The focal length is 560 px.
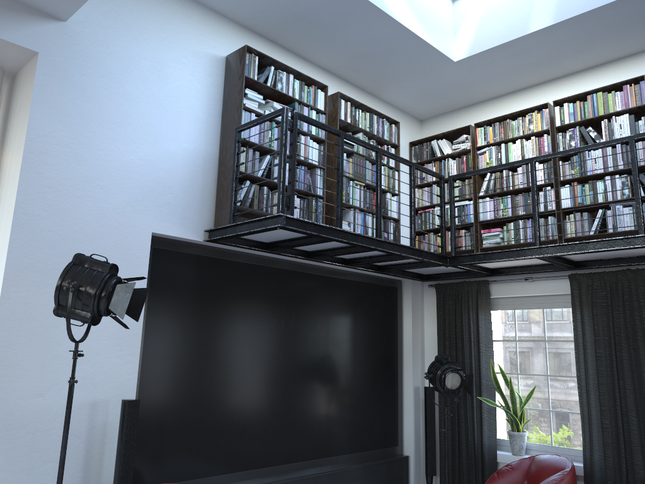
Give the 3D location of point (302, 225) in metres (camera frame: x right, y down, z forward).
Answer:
(-0.15, 0.04, 4.15)

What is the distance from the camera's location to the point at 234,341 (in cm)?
482

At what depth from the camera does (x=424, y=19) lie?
5450 millimetres

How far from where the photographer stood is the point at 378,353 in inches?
243

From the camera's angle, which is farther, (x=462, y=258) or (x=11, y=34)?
(x=462, y=258)

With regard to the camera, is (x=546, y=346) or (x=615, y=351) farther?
(x=546, y=346)

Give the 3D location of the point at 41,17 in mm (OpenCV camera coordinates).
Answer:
(-1964, -1411, 3897)

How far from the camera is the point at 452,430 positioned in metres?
6.07

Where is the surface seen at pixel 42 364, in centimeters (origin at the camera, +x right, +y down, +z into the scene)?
(-180, 93, 358)

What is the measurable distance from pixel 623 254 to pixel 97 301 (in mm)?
4481

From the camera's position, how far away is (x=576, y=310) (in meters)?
5.40

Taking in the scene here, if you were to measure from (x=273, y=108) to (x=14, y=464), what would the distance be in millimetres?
3290

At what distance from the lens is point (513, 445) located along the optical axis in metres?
5.62

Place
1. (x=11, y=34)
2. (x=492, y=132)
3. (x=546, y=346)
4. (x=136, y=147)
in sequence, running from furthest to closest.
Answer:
(x=492, y=132) > (x=546, y=346) > (x=136, y=147) > (x=11, y=34)

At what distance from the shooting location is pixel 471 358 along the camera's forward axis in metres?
6.06

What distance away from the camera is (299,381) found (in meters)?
5.29

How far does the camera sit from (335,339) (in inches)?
225

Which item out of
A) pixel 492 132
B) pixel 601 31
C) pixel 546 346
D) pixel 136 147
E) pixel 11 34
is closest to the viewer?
pixel 11 34

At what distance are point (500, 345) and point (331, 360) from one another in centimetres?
193

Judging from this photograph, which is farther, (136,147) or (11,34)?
(136,147)

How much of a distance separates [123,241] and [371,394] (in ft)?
10.6

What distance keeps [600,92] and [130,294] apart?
475cm

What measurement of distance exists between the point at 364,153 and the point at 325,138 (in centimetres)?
59
